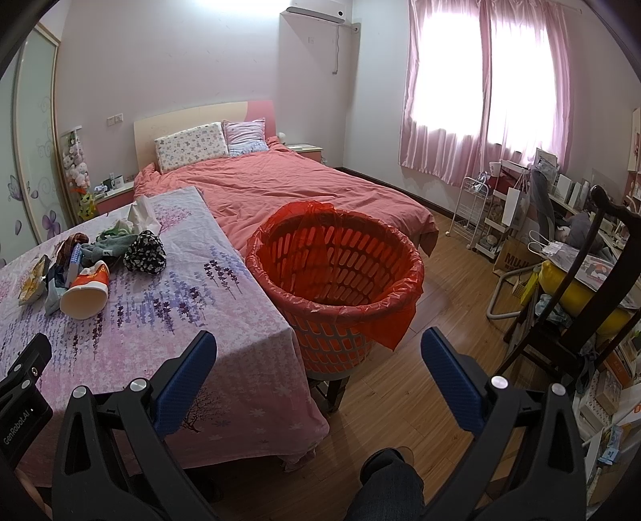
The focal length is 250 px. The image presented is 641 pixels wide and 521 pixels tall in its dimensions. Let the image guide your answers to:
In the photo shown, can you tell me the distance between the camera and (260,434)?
283 mm

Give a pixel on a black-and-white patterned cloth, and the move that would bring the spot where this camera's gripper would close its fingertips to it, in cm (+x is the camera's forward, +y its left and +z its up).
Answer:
[145,253], offset (15.1, 24.1, 4.8)

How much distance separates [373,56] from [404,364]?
317.0cm

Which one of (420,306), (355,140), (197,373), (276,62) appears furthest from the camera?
(355,140)

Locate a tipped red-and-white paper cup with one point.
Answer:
(86,295)

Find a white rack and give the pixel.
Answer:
[474, 208]

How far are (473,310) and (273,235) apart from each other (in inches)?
50.96

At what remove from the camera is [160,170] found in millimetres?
1719

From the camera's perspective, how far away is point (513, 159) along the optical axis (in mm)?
1465

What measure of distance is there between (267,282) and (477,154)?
7.435 ft

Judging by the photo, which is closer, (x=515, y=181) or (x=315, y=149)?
(x=515, y=181)

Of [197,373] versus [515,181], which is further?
[515,181]

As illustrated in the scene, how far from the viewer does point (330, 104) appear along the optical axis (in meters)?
2.683

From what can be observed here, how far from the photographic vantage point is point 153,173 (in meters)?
1.601

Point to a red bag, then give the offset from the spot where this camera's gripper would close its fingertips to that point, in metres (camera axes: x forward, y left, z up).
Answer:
[336,277], offset (0.421, -0.036, 0.002)

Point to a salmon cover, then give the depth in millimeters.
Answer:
(297, 192), 1253 millimeters

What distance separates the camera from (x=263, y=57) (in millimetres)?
1899

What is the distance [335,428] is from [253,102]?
2722 millimetres

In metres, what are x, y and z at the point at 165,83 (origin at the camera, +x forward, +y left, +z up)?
(1.508, 1.443, 1.660)

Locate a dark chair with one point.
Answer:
[598, 304]

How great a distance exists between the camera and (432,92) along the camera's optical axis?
1.836m

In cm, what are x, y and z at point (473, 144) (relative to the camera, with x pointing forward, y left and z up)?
(170.9, -136.6, 103.7)

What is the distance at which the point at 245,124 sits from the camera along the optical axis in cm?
210.3
